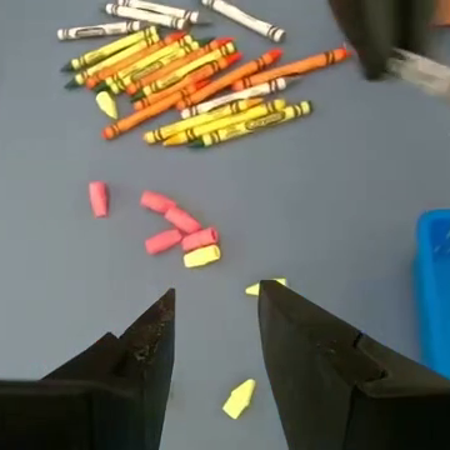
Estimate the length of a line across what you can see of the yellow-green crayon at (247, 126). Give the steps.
True size ≈ 9.0 cm
Opposite edges: (189, 146), (310, 106)
Size in pixels = √((310 − 189)² + (146 − 106)²) = 127 px
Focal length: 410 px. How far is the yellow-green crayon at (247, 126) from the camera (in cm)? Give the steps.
Distance from the camera = focal length × true size ÷ size in pixels = 410 × 9.0 ÷ 127 = 29.1 cm
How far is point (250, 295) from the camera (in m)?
0.266
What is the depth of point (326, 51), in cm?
29.1
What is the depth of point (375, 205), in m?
0.261
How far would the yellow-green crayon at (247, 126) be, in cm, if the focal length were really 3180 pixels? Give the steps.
Distance from the camera = focal length × true size ÷ size in pixels = 3180 × 9.0 ÷ 127 = 225.4 cm
